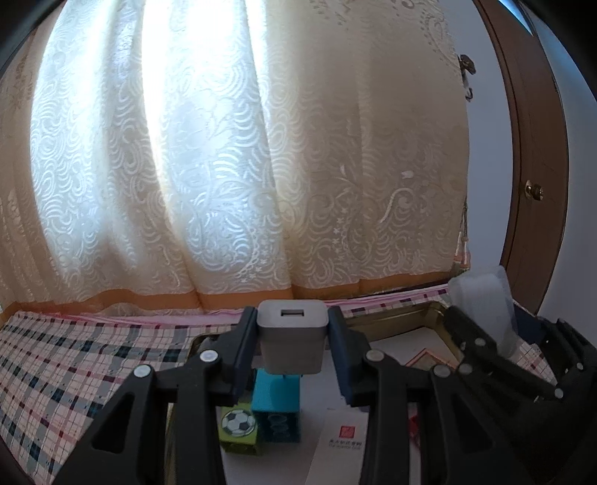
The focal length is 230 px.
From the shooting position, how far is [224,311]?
33.1cm

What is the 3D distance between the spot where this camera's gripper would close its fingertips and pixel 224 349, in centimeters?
5.5

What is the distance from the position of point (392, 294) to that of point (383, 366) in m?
0.310

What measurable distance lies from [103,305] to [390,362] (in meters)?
0.465

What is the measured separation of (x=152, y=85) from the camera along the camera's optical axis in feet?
0.616

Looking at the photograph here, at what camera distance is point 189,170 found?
0.790 ft

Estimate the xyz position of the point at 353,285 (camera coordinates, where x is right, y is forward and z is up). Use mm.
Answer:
(97, 350, -47)

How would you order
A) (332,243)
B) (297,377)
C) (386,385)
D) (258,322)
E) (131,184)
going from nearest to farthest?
(386,385) → (258,322) → (297,377) → (131,184) → (332,243)

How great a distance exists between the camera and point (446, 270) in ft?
1.230

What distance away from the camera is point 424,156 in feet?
0.868

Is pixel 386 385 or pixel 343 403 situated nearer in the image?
pixel 386 385

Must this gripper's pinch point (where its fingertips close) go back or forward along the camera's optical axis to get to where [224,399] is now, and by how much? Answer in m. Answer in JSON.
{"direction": "back", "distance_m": 0.066}

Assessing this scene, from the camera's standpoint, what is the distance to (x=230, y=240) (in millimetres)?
283

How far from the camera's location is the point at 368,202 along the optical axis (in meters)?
0.290

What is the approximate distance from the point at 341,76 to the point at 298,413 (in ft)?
1.118

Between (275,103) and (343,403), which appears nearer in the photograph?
(343,403)

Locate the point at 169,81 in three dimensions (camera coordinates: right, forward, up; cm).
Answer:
(-14.9, 18.7, 21.1)

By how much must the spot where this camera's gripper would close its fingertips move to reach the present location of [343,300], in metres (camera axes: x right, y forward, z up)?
(0.080, 0.215, -0.036)

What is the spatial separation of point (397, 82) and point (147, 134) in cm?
33.2

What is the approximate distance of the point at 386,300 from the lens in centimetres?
33.8

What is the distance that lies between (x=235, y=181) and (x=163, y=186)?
103 millimetres

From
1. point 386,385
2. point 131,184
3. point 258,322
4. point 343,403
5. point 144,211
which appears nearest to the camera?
point 386,385

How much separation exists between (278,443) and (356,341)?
0.140 metres

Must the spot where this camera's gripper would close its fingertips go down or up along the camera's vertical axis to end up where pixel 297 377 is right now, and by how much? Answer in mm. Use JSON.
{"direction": "down", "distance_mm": 53}

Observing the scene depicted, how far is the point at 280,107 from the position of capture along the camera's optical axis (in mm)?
253

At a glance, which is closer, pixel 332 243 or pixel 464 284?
pixel 464 284

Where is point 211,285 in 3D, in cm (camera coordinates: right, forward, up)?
(-11.9, 31.8, -4.4)
